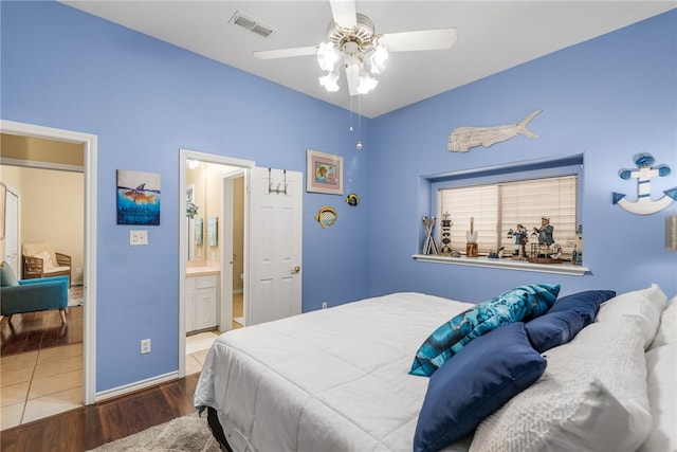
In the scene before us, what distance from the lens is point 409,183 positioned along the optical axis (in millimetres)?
3990

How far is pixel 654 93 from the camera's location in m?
2.35

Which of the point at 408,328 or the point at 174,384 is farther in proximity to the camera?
the point at 174,384

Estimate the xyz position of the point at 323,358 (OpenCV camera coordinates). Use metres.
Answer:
(-0.07, 0.64, 1.50)

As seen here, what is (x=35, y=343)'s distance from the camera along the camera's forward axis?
349 centimetres

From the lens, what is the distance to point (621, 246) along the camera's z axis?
2.48 m

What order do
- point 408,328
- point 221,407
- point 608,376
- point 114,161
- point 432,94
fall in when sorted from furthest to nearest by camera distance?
point 432,94 > point 114,161 > point 408,328 > point 221,407 > point 608,376

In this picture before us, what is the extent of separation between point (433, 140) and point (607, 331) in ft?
9.96

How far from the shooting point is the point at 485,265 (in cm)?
327

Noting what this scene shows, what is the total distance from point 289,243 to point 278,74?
1840 mm

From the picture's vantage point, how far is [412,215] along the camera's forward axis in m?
3.98

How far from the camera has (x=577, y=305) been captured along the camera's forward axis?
1.40 m

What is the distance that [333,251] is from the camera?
13.3ft

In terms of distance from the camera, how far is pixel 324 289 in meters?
3.96

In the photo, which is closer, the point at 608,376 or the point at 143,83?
the point at 608,376

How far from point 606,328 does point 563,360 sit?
15.8 inches

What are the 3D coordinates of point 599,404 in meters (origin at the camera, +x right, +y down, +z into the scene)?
(0.51, 0.35, 0.60)

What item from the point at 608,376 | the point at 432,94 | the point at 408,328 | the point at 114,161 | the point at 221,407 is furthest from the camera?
the point at 432,94

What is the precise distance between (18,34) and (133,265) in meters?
1.76

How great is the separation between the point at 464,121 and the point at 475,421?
3287 millimetres

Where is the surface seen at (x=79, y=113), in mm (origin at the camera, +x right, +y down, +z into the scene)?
(-1947, -844, 2324)

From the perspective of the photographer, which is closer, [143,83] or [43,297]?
[143,83]

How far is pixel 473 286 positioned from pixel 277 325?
2305 mm
